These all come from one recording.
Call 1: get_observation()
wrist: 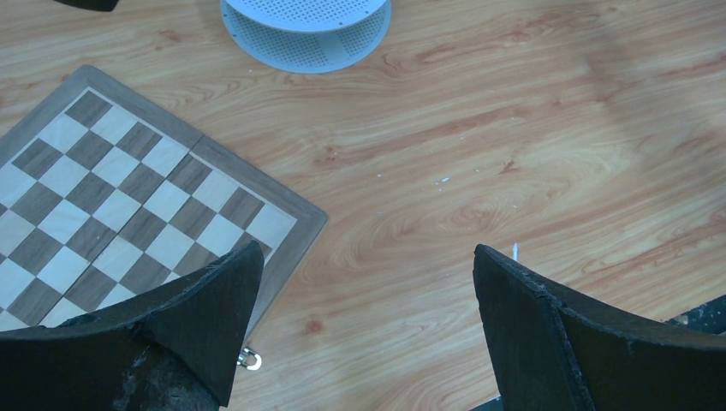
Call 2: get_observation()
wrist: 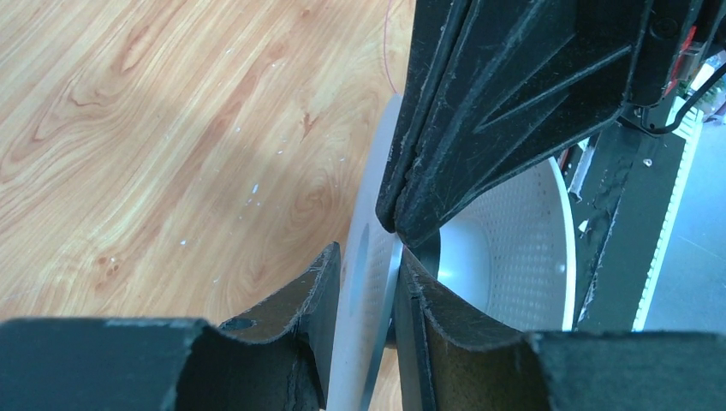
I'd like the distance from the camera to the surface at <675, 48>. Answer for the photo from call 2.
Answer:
~0.095 m
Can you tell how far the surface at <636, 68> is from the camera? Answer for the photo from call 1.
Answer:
~0.463 m
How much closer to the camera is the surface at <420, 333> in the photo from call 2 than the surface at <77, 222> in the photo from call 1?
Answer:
0.238 m
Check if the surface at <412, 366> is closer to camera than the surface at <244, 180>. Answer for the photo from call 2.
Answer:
yes
